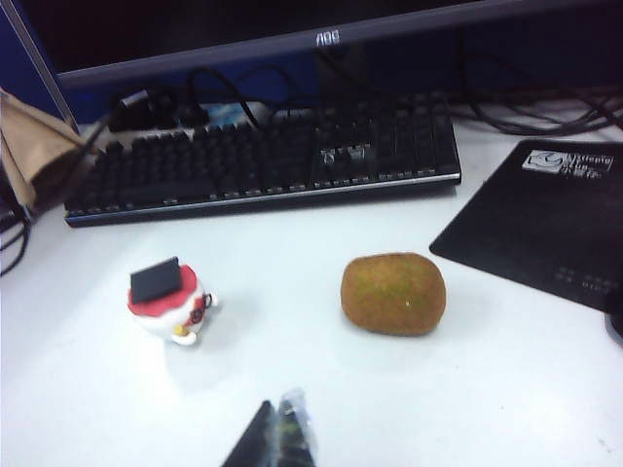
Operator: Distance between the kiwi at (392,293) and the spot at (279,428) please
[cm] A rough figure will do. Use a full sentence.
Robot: The distance separating the kiwi at (392,293) and the spot at (279,428) is roughly 21 cm.
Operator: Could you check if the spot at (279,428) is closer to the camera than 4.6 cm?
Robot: no
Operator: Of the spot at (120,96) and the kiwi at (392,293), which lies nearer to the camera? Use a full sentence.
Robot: Comparing the spot at (120,96) and the kiwi at (392,293), the smaller distance from the camera belongs to the kiwi at (392,293).
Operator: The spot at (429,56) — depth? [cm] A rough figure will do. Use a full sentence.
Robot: The distance from the camera to the spot at (429,56) is 56 cm.
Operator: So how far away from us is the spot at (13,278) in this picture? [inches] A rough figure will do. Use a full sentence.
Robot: The spot at (13,278) has a depth from the camera of 18 in.
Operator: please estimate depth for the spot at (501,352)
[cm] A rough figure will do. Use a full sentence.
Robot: Seen from the camera, the spot at (501,352) lies at a depth of 29 cm.
